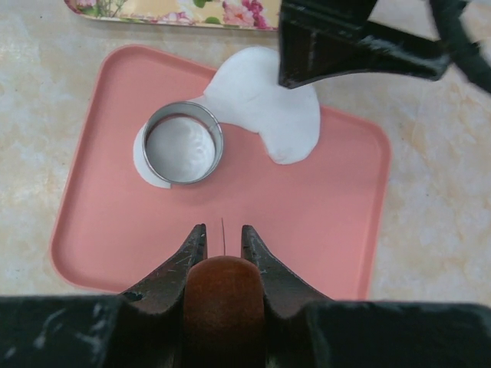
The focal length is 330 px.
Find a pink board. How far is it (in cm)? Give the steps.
Pixel: (308, 202)
Edge pixels: (75, 156), (376, 239)
Span in pixels = √((376 − 75)² + (239 − 156)²) = 312 px
Physical span ≈ 31.1 cm
Depth = focal length × physical span / span in pixels = 330 × 31.1 / 312 = 32.9 cm
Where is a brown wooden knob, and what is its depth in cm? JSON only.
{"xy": [222, 294], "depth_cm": 8.3}
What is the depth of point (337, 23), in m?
0.185
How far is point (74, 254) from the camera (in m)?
0.285
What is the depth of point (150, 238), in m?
0.303
